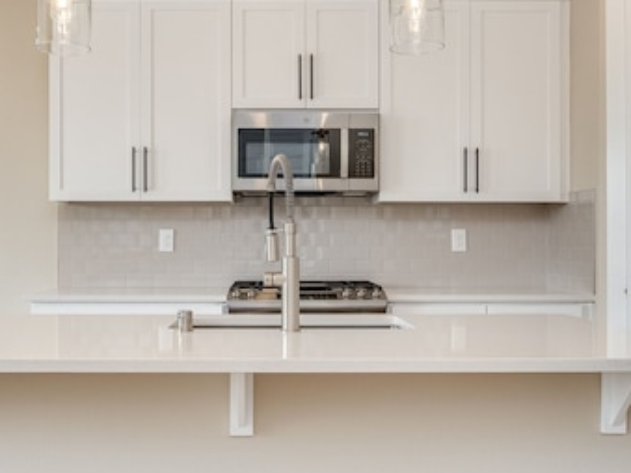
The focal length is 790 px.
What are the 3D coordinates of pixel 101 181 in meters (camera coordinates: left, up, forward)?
(1.02, 0.26, 3.70)

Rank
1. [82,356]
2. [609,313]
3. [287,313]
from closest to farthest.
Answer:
1. [82,356]
2. [287,313]
3. [609,313]

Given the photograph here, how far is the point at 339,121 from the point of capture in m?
3.72

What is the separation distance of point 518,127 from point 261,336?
7.82 ft

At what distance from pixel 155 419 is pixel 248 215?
229cm

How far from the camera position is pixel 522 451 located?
184 cm

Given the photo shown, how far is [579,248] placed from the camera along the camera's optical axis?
375cm

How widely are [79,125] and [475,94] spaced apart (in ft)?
6.23

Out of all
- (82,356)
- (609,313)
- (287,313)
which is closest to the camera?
(82,356)

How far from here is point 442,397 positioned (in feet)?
6.02

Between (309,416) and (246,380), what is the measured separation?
18 centimetres

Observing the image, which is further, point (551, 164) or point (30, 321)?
point (551, 164)

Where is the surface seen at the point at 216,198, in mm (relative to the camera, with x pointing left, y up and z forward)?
(474, 182, 3742)

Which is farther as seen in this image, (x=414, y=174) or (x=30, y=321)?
(x=414, y=174)

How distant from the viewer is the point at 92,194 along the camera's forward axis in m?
3.70

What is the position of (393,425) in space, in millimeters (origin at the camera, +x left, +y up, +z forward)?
(-181, -440, 1834)

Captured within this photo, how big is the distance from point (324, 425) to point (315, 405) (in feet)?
0.17

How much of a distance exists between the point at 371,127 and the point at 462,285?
993mm

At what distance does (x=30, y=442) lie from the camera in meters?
1.79

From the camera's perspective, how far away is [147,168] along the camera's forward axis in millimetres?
3697

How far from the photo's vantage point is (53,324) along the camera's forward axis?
6.55ft

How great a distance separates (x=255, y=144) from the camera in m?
3.69
